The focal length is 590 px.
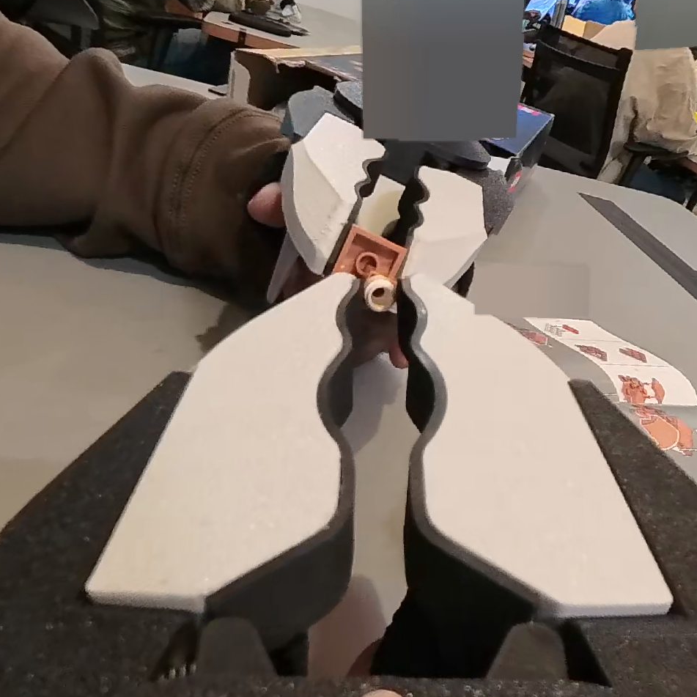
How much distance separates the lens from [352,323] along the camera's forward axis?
11.9cm

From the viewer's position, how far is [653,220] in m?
0.68

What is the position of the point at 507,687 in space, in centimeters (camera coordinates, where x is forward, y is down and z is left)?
(5.4, 3.0, -1.5)

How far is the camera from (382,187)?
239 mm

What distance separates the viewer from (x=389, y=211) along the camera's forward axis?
0.24m

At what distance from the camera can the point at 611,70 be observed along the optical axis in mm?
1933

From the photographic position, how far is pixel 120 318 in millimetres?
287

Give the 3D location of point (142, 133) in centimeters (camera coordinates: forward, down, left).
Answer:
(31.7, -11.6, 10.8)

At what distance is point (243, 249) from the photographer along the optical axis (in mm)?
311

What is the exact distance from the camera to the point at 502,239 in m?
0.50

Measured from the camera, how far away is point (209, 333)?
295 millimetres
